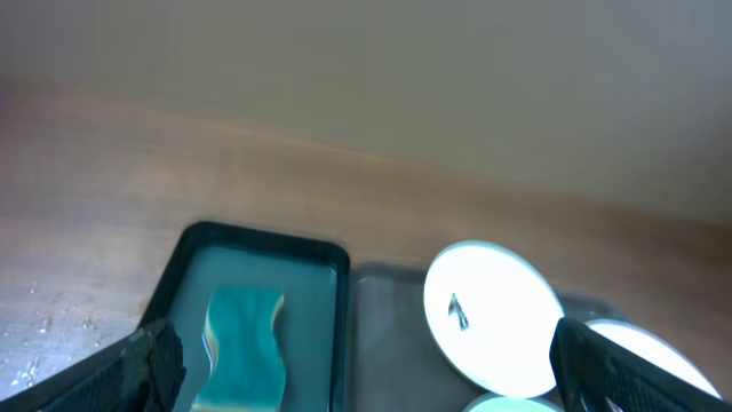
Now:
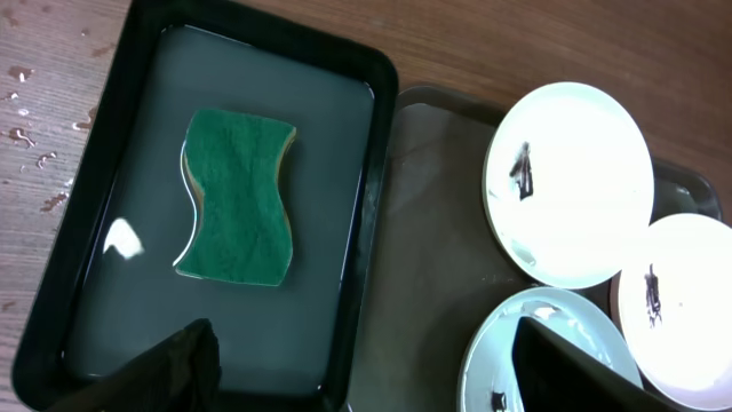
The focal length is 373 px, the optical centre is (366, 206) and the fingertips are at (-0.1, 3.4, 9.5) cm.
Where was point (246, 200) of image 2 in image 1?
[250, 344]
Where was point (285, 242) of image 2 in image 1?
[279, 373]
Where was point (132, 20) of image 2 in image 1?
[180, 244]
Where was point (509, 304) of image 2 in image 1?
[471, 409]
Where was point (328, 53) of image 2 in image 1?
[301, 249]
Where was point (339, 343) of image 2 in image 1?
out of view
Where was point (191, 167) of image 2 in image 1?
[211, 326]
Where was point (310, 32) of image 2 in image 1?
[289, 237]
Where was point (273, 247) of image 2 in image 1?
[271, 377]
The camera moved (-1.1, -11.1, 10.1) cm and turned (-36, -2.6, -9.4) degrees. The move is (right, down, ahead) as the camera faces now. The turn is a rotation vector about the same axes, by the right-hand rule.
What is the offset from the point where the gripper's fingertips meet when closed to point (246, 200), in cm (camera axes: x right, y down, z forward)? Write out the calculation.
Same point in image 1: (250, 344)
Lens distortion: small
Corrected for the turn = (250, 344) rotated by (36, 2.6, 9.4) degrees = (269, 83)
Disparity in y = 83 − 200 = -117 px
Pixels from centre = 83 − 206 = -123 px
Depth = (focal length × move down − pixels from centre × move ahead) ÷ disparity = (373 × (-11.1) − (-123) × 10.1) ÷ (-117) = (-4140.3 − (-1242.3)) ÷ (-117) = -2898 ÷ (-117) = 24.8 cm
Right of the camera = (x − centre x) × depth ÷ focal length = (246 − 366) × 24.8 ÷ 373 = -8.0 cm
Down from the camera = (y − centre y) × depth ÷ focal length = (200 − 206) × 24.8 ÷ 373 = -0.4 cm
From the fingertips = (right, down, depth) − fingertips = (-8.0, -0.4, 24.8) − (-0.1, 3.4, 9.5) = (-7.9, -3.8, 15.3) cm
Between the fingers? no
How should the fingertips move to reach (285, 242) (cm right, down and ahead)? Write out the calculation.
Same point in image 1: (279, 373)
Lens distortion: small
Corrected for the turn = (279, 373) rotated by (36, 2.6, 9.4) degrees = (296, 114)
Disparity in y = 114 − 242 = -128 px
Pixels from centre = 114 − 206 = -92 px
Depth = (focal length × move down − pixels from centre × move ahead) ÷ disparity = (373 × (-11.1) − (-92) × 10.1) ÷ (-128) = (-4140.3 − (-929.2)) ÷ (-128) = -3211.1 ÷ (-128) = 25.1 cm
Right of the camera = (x − centre x) × depth ÷ focal length = (285 − 366) × 25.1 ÷ 373 = -5.5 cm
Down from the camera = (y − centre y) × depth ÷ focal length = (242 − 206) × 25.1 ÷ 373 = 2.4 cm
From the fingertips = (right, down, depth) − fingertips = (-5.5, 2.4, 25.1) − (-0.1, 3.4, 9.5) = (-5.4, -1.0, 15.6) cm
Between the fingers? no
